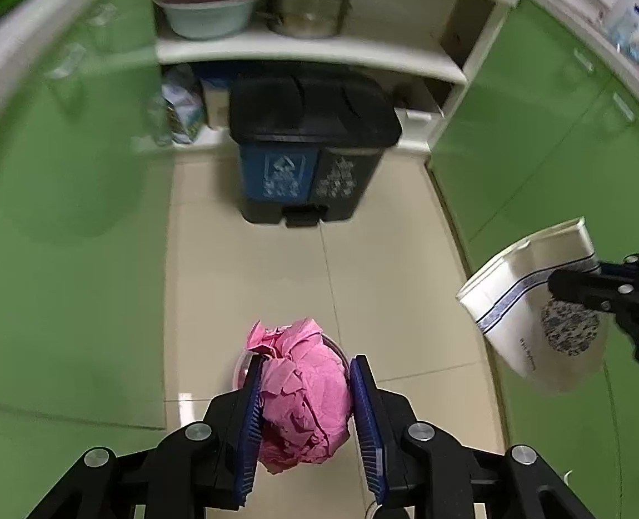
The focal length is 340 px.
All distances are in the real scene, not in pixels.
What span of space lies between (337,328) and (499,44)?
37.65 inches

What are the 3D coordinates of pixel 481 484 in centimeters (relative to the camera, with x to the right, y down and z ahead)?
(3.8, 5.1, 6.0)

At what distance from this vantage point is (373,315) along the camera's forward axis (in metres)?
0.945

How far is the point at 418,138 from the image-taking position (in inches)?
46.42

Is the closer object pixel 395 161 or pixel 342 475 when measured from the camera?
pixel 342 475

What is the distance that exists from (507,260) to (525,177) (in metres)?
0.750

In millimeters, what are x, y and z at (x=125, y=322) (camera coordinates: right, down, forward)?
(-330, 102, 509)

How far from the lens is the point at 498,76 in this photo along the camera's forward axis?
30.80 inches

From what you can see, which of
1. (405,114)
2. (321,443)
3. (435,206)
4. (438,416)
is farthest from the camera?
(435,206)

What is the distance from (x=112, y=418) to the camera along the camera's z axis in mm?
380

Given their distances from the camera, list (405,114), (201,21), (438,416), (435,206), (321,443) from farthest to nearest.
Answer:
(435,206) → (405,114) → (438,416) → (201,21) → (321,443)

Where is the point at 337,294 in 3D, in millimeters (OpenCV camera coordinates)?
(49, 99, 958)

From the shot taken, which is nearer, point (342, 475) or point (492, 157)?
point (342, 475)

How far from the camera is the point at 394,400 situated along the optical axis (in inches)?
3.66

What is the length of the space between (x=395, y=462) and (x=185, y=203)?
1074 mm

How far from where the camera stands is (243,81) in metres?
0.782

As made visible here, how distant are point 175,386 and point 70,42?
76.8 cm

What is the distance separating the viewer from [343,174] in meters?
0.864

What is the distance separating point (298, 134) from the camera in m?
0.707

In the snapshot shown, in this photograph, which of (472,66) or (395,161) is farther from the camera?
(395,161)

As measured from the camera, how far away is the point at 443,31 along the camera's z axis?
3.331 ft

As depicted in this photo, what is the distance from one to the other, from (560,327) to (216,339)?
811 mm

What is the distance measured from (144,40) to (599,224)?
1.029 metres
